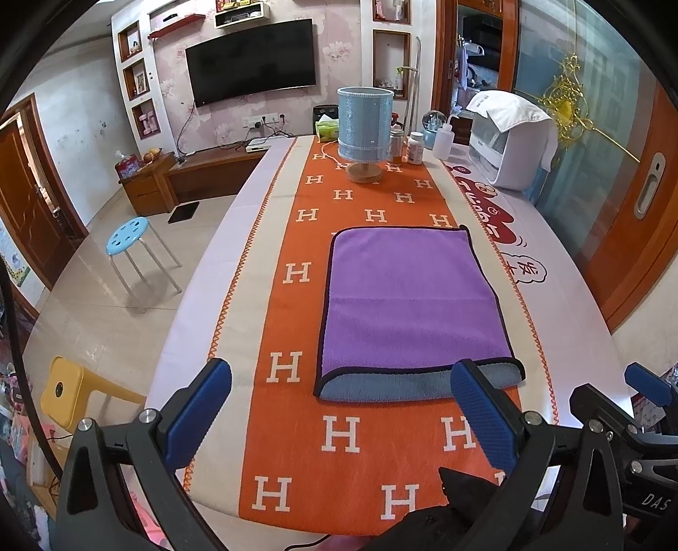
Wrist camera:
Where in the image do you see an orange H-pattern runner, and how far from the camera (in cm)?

<340, 441>, 26.7 centimetres

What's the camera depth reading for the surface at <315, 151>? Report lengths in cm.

83.8 centimetres.

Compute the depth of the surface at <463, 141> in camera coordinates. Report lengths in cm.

149.3 centimetres.

